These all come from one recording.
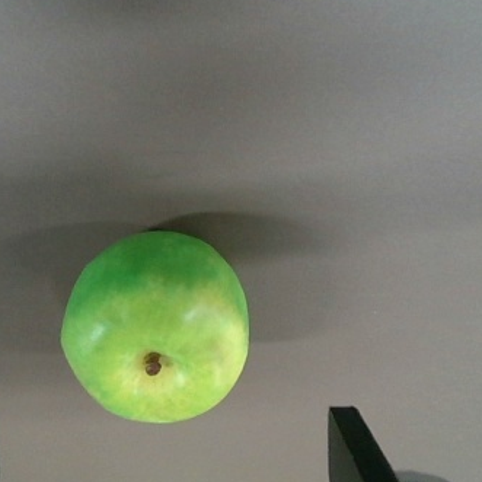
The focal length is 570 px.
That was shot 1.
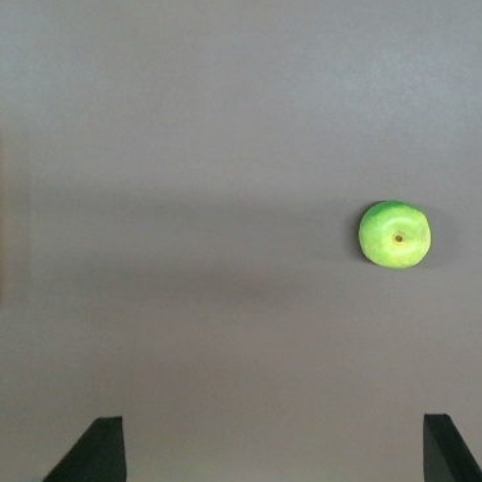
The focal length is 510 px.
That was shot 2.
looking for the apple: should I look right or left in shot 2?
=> right
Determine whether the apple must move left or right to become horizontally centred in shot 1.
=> right
